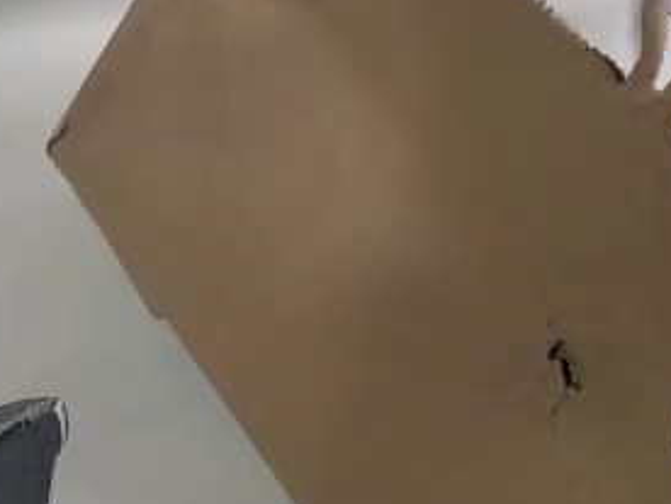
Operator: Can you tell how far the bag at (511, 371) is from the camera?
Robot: Maybe 19.7 cm.
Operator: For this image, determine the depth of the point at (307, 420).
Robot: Its depth is about 24.3 cm.
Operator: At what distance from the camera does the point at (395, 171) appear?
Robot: 21.4 cm.
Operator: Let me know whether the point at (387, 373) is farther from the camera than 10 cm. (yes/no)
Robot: Yes
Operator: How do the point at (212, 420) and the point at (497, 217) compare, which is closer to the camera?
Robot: Should be the point at (497, 217).
